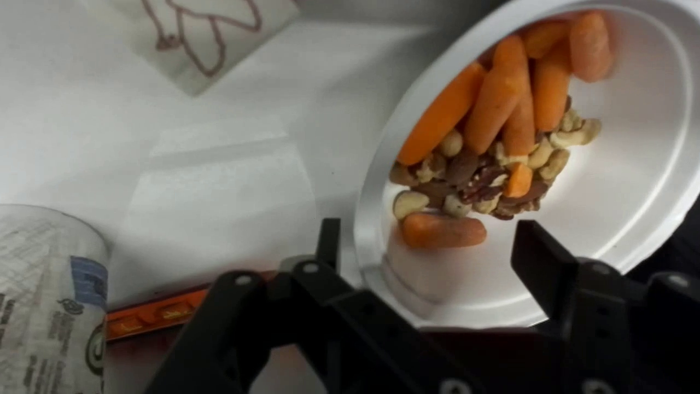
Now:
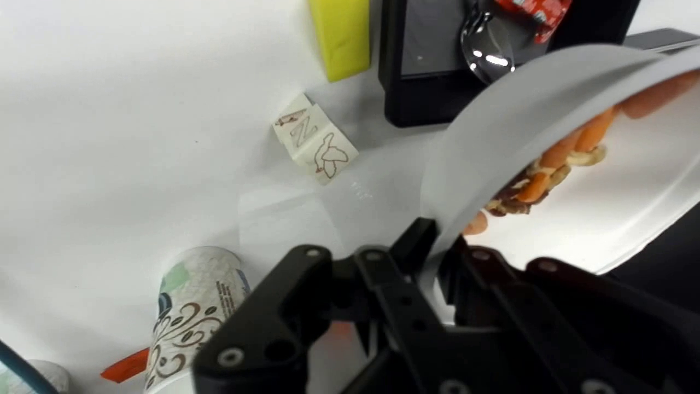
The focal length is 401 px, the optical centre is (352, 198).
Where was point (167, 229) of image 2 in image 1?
out of view
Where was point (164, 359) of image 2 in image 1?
out of view
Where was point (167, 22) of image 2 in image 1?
out of view
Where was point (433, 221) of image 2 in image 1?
on the gripper
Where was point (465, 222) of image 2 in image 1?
moved
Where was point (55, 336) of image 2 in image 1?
out of view
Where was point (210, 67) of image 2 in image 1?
out of view
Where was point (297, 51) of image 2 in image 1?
out of view
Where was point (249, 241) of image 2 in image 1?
[115, 204]
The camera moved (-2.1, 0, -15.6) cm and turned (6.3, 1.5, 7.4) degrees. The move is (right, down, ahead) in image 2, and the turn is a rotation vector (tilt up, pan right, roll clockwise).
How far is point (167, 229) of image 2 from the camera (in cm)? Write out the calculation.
Same point in image 1: out of view, so can't triangulate
Depth by eye ≈ 28.9 cm
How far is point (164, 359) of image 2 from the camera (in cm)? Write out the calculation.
Same point in image 1: out of view, so can't triangulate
Depth by eye ≈ 22.8 cm
